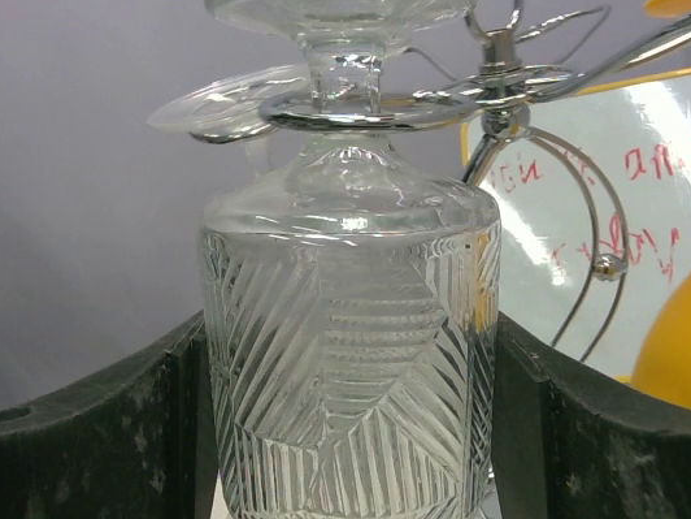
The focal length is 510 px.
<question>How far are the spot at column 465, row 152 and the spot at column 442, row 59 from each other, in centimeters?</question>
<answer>around 14.0cm</answer>
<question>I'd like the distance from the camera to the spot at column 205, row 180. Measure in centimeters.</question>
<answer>around 60.4cm</answer>
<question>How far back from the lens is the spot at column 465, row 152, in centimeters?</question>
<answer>around 51.6cm</answer>
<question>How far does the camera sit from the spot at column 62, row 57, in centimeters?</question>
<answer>around 53.8cm</answer>
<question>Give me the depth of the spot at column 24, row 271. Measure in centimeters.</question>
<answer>around 62.2cm</answer>
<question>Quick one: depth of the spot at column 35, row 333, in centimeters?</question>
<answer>around 65.6cm</answer>
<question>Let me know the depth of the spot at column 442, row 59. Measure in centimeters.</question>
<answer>around 58.2cm</answer>
